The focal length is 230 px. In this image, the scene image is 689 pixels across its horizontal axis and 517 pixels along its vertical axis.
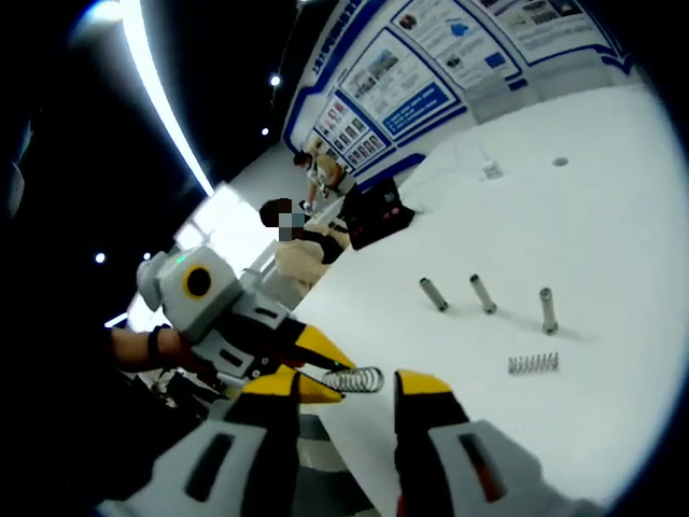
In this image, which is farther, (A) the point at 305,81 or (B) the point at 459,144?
(A) the point at 305,81

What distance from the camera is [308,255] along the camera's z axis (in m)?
1.110

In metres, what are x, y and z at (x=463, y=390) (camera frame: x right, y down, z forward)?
(0.116, 0.125, 0.182)

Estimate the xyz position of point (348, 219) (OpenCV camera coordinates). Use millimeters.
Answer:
(0, -154, 724)

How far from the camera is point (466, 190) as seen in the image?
0.470m

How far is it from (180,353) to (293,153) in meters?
5.062

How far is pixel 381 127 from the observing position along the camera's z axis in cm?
248.2

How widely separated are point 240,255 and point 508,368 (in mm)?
4509

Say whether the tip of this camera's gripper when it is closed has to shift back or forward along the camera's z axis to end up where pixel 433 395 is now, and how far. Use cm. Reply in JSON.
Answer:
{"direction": "back", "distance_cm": 5.6}

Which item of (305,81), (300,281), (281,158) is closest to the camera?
(300,281)

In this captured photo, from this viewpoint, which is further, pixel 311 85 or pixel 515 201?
pixel 311 85

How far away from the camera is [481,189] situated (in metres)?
0.419

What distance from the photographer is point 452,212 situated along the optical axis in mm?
449

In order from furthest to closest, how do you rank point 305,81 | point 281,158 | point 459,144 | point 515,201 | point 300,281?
point 281,158 > point 305,81 > point 300,281 > point 459,144 > point 515,201

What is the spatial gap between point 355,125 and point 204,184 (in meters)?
2.587

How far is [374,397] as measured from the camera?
0.259 meters

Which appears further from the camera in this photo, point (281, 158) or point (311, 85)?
point (281, 158)

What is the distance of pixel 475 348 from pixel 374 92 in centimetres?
279.6

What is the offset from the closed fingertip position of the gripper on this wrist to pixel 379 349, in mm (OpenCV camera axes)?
(43, 64, 199)

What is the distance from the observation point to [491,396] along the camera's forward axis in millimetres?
154

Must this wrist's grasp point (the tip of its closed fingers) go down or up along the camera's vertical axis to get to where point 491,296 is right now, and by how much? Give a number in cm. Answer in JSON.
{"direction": "up", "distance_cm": 2.5}

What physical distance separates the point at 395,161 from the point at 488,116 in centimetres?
172.7

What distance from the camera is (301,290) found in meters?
1.141

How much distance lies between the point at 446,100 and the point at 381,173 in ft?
5.704

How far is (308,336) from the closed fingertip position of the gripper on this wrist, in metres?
0.047

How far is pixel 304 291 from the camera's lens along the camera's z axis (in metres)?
1.137

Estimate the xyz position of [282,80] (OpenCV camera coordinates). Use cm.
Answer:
(-104.6, -297.6, 258.3)
